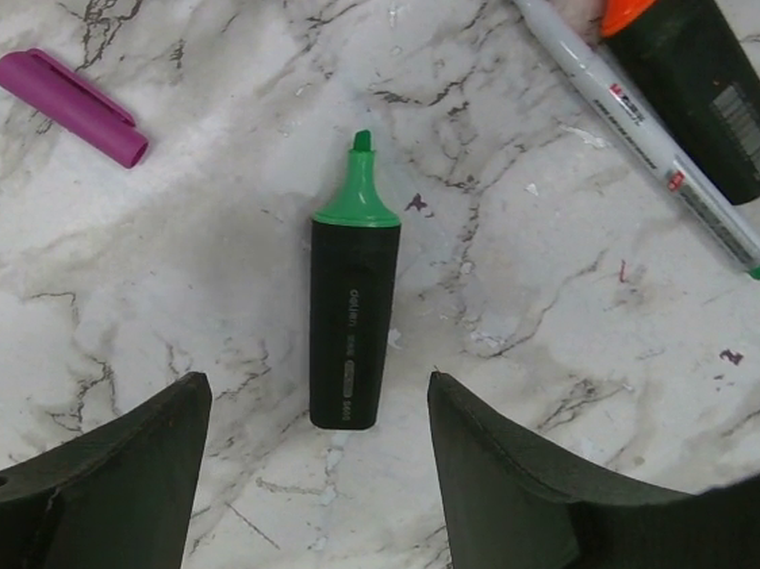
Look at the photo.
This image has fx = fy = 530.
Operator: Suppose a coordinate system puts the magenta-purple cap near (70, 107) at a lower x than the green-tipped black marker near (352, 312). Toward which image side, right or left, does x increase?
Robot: Right
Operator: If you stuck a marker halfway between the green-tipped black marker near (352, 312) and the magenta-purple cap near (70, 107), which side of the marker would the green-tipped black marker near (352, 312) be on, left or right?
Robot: Right
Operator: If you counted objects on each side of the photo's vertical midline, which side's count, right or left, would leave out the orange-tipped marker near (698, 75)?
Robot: Left
